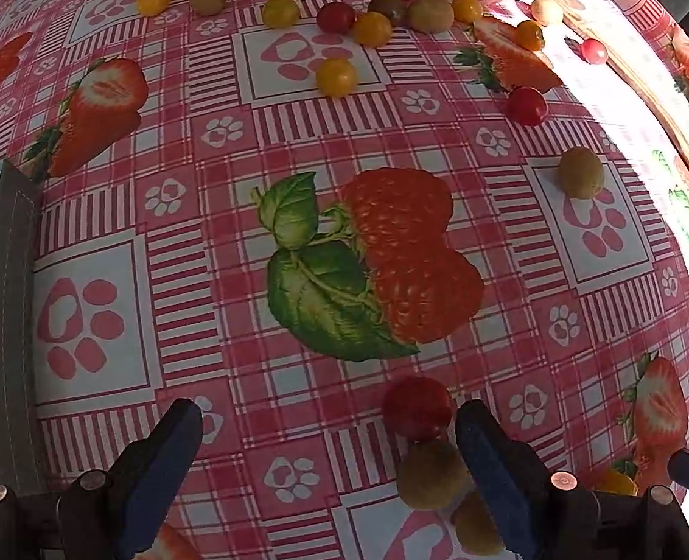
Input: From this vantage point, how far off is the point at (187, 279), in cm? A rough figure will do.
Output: 14cm
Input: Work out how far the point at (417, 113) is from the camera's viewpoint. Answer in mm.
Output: 167mm
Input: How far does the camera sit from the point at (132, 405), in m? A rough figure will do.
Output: 0.12m
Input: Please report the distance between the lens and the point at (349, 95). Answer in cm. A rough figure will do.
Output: 17cm
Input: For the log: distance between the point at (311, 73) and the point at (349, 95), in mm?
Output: 24mm
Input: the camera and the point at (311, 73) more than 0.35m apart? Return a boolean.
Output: false
